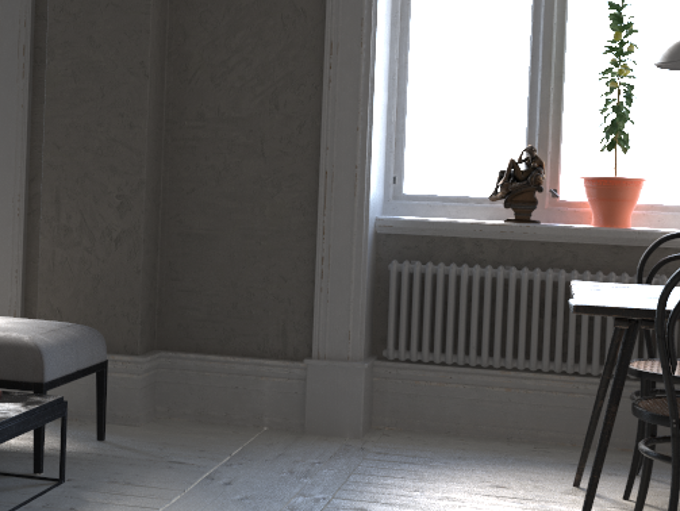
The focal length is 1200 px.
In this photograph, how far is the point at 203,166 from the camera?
507cm

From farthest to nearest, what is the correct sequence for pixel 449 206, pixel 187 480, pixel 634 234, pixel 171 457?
pixel 449 206
pixel 634 234
pixel 171 457
pixel 187 480

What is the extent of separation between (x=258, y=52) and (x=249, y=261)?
885 millimetres

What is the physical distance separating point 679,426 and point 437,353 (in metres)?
1.80

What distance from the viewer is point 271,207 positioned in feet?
16.5

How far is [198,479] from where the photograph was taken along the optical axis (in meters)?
4.16

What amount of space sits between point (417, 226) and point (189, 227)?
97 cm

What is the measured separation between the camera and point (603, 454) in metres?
3.58

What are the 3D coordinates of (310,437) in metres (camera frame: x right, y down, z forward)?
(-0.12, 0.74, 4.93)

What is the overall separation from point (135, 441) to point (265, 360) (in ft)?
2.16

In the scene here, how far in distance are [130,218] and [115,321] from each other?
17.1 inches

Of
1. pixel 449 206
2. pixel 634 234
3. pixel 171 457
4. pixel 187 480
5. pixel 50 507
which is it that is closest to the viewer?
pixel 50 507

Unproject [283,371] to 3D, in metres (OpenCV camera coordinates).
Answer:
(-0.24, 0.48, 5.01)

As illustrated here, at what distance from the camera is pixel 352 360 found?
497cm

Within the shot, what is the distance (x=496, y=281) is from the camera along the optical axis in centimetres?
498

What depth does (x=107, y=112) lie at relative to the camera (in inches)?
194

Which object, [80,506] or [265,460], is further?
[265,460]

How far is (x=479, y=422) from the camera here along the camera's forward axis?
511 centimetres

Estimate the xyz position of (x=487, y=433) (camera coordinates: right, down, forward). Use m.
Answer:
(0.61, 0.74, 5.10)

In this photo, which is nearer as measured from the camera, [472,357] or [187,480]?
[187,480]

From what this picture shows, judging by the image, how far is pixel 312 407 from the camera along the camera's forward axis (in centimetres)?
498

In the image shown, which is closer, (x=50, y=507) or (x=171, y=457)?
(x=50, y=507)

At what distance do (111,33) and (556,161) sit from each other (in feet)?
6.45
